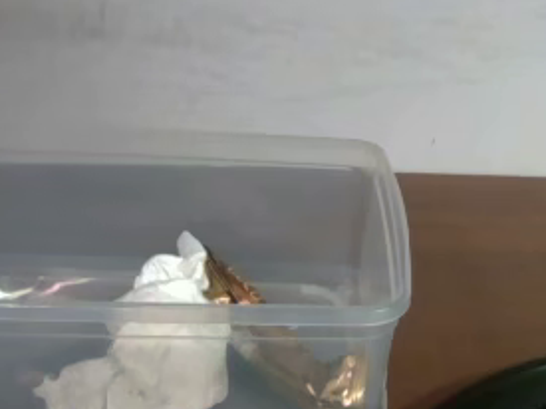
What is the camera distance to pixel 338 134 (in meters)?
0.612

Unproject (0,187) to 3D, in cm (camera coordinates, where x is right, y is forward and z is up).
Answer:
(-16.2, 43.0, 0.9)

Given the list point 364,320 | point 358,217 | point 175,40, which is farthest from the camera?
point 175,40

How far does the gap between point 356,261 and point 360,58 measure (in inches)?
9.00

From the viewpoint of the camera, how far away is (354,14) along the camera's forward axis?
566mm

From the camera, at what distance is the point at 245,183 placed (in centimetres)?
41.9

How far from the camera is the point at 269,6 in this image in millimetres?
568

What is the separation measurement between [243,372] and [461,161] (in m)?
0.428

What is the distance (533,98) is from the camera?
589mm

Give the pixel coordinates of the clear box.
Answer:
(352, 253)

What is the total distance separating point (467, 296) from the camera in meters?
0.434

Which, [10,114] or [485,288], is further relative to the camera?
[10,114]

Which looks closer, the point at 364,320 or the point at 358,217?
the point at 364,320

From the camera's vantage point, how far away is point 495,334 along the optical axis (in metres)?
0.395

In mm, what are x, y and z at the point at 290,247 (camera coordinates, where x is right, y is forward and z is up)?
(13, 436, -29)

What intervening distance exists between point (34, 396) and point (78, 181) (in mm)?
185

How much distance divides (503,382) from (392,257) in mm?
109

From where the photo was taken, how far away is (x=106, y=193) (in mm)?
429
